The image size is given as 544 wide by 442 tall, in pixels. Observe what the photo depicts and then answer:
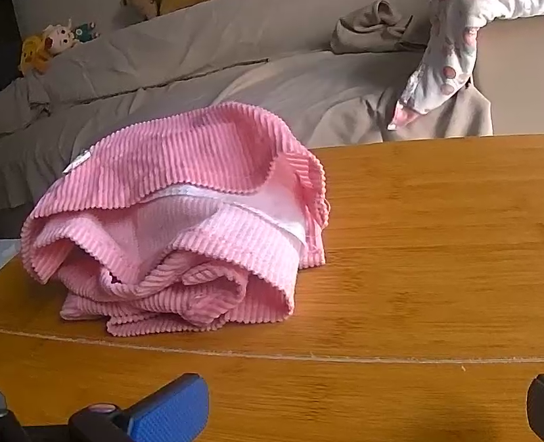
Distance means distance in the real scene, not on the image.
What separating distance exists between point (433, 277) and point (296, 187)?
3.50 inches

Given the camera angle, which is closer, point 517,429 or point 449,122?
point 517,429

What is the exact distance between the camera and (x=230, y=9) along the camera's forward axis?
5.523 ft

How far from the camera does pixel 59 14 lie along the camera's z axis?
231.8 cm

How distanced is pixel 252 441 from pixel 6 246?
82.3cm

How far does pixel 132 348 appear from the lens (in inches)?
9.70

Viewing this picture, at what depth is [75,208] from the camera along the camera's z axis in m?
0.261

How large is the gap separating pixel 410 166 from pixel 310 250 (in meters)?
0.140

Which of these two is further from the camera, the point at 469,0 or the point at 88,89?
the point at 88,89

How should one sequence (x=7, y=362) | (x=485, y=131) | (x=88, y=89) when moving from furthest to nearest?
(x=88, y=89)
(x=485, y=131)
(x=7, y=362)

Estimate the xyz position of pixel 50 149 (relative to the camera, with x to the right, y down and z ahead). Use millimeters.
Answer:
(-750, -246, 1523)

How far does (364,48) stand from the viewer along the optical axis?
131.2 centimetres

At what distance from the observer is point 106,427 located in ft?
0.270

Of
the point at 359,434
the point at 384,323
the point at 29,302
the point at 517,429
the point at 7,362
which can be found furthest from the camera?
the point at 29,302

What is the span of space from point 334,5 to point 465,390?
150.7 cm

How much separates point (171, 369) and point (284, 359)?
0.187 feet

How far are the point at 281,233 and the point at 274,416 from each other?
10.1cm

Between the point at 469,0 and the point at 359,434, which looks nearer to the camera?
the point at 359,434

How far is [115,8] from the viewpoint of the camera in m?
2.130

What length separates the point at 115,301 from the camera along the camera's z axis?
25.6 cm

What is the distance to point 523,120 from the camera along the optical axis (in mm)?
784

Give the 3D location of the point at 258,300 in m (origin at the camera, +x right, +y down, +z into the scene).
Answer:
(-0.007, 0.038, 0.234)

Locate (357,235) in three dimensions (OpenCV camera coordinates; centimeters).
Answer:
(5.1, 0.8, 29.0)
